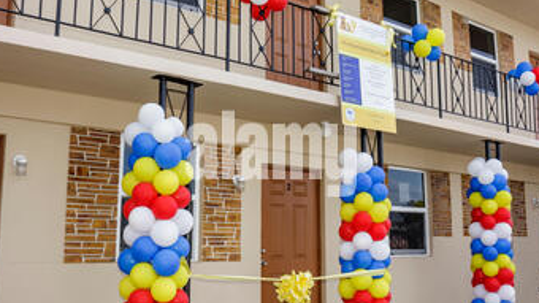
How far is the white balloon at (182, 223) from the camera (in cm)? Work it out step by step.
Edge pixels: (182, 209), (182, 235)
True span ≈ 21.5 cm
Span in the image = 235 - 209 = 26 px
Focal length ≈ 500 px
Depth = focal length · true span / span in the image = 500 · 21.5 / 26 = 413.5 cm
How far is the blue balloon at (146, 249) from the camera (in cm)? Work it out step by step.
Edge pixels: (130, 249), (159, 249)
True span ≈ 22.3 cm
Span in the image = 159 - 130 = 29 px
Depth = focal length · true span / span in the image = 500 · 22.3 / 29 = 384.5 cm
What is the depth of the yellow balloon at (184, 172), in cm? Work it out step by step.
Edge pixels: (179, 162), (190, 182)
True span ≈ 19.1 cm
Span in the image = √((190 - 179)² + (182 - 162)²) = 23 px
Depth = focal length · true span / span in the image = 500 · 19.1 / 23 = 415.2 cm
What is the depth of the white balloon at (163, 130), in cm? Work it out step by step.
Edge pixels: (158, 121), (170, 141)
True span ≈ 18.5 cm
Span in the image = √((170 - 158)² + (141 - 121)²) = 23 px
Depth = focal length · true span / span in the image = 500 · 18.5 / 23 = 402.2 cm
